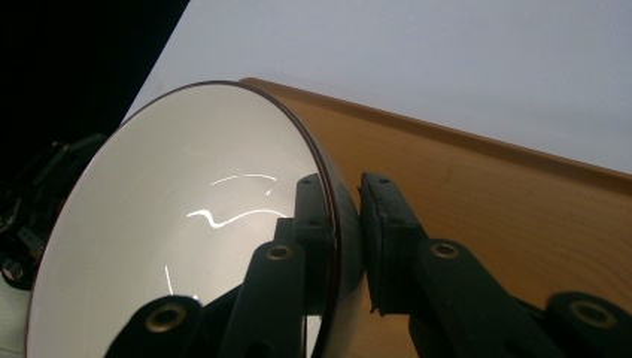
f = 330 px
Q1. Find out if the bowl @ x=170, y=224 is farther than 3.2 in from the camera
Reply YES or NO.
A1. YES

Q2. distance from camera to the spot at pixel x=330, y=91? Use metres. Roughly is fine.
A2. around 0.30 m

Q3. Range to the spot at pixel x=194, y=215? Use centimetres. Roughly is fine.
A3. around 17 cm

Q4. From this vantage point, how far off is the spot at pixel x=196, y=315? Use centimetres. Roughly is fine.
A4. around 5 cm

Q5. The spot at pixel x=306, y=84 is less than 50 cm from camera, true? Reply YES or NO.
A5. YES

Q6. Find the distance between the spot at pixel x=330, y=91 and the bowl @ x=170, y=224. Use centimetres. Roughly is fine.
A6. around 19 cm

